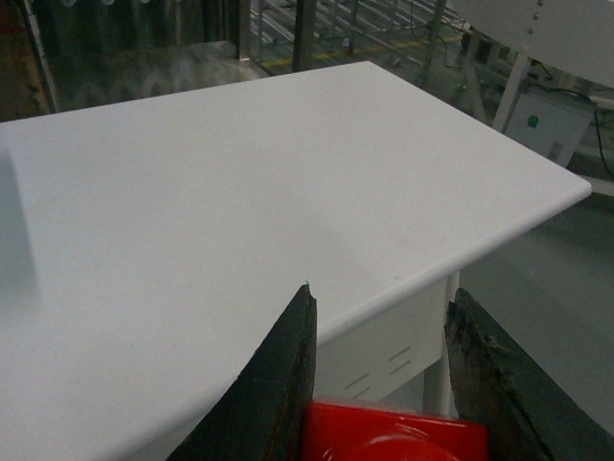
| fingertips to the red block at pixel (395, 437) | 3.3 cm |
